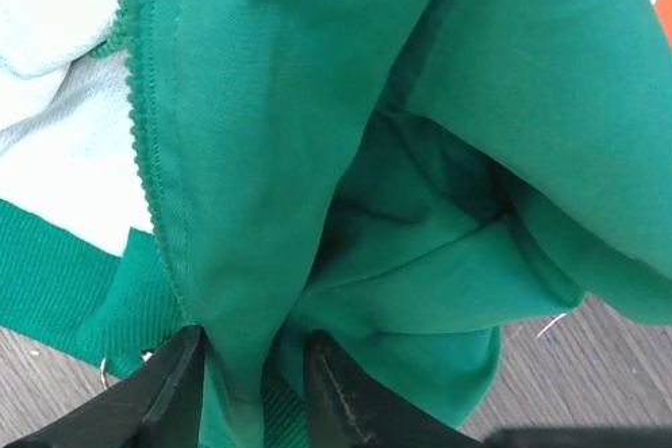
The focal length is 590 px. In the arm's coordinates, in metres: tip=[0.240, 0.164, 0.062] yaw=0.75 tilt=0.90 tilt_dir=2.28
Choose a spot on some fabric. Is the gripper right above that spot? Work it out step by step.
Fabric: at (461, 134)
Where the gripper would land: (250, 340)
Gap right in the picture ≈ 0.039 m
Gap up in the picture ≈ 0.044 m
Picture right, in the arm's axes = (cos(yaw), sin(yaw)) = (cos(0.75), sin(0.75)) = (0.732, 0.682)
Picture up, in the arm's axes = (-sin(yaw), cos(yaw)) = (-0.682, 0.732)
Move = gap right · picture right + gap up · picture up = 0.039 · (0.732, 0.682) + 0.044 · (-0.682, 0.732) = (-0.001, 0.059) m
New position = tip + move = (0.240, 0.164) + (-0.001, 0.059) = (0.239, 0.223) m
Distance to move = √((-0.001)² + 0.059²) = 0.059 m
Lined up (within 0.02 m)? 0.059 ≥ 0.02, so no
